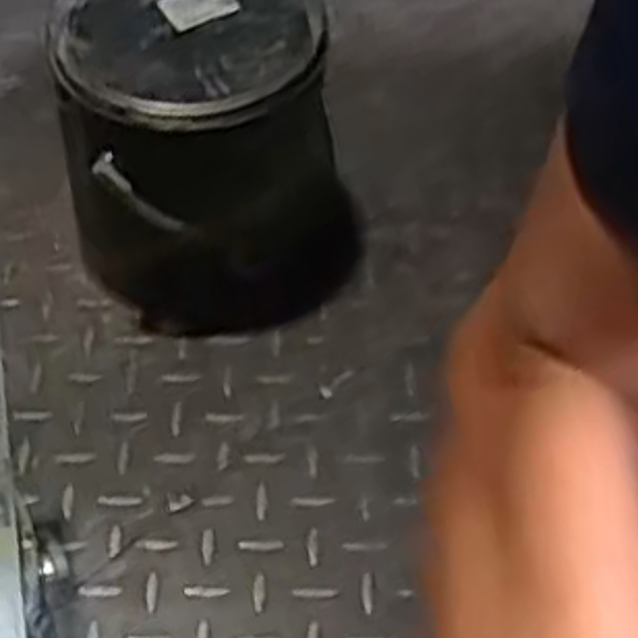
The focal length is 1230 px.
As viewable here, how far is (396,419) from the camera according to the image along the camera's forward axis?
743mm

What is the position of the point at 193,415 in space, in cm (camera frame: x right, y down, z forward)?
(-7.6, 5.8, 74.2)

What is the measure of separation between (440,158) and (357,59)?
109 millimetres

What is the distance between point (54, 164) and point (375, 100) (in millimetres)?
234

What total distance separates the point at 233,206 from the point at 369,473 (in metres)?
0.174

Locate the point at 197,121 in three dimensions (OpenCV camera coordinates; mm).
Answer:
(-66, -106, 678)

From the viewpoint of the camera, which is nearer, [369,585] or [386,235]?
[369,585]

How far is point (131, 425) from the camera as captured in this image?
2.413ft

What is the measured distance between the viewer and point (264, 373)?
2.500ft

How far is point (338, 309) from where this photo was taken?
799 mm

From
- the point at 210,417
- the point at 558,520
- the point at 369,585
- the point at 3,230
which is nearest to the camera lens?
the point at 558,520

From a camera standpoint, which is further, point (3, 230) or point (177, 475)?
point (3, 230)

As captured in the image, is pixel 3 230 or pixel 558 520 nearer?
pixel 558 520

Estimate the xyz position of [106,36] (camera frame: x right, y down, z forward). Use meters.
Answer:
(-0.121, -0.159, 0.712)

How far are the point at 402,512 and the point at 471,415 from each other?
0.398 m

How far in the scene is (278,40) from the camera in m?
0.706

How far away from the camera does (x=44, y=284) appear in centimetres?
80.4

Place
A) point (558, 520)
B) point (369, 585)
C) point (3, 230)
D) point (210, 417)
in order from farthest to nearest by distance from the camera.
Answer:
point (3, 230)
point (210, 417)
point (369, 585)
point (558, 520)

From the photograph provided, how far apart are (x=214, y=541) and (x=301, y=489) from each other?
61 millimetres

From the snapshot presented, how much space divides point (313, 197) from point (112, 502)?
8.81 inches

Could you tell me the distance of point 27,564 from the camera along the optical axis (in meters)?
0.499

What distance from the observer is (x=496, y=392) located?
1.042 feet

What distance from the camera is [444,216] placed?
0.851 meters
